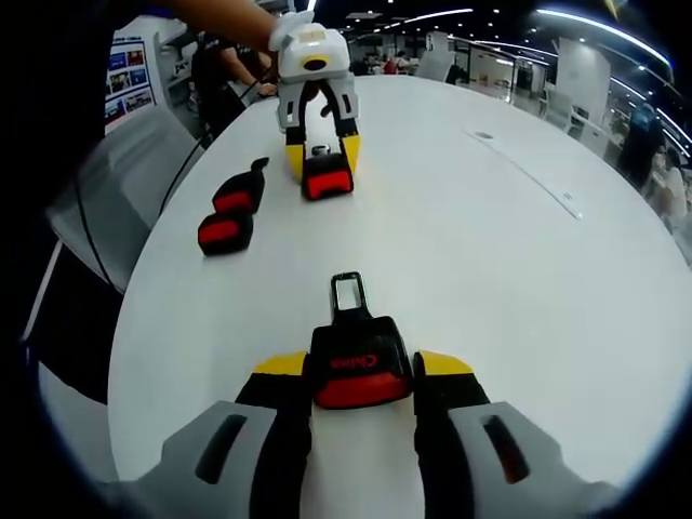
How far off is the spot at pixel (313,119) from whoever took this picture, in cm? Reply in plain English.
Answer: The distance from the camera to the spot at pixel (313,119) is 48.6 centimeters.
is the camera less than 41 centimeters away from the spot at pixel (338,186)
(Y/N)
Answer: Y
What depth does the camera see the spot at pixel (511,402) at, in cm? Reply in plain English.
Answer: In camera coordinates, the spot at pixel (511,402) has a depth of 9.5 centimeters.
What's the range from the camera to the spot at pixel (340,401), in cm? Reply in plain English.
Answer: The depth of the spot at pixel (340,401) is 9.6 centimeters.
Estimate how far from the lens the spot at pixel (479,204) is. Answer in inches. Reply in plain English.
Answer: Looking through the camera, the spot at pixel (479,204) is about 8.7 inches away.
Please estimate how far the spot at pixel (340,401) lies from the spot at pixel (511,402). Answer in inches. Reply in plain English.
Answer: As the crow flies, the spot at pixel (340,401) to the spot at pixel (511,402) is 4.2 inches.
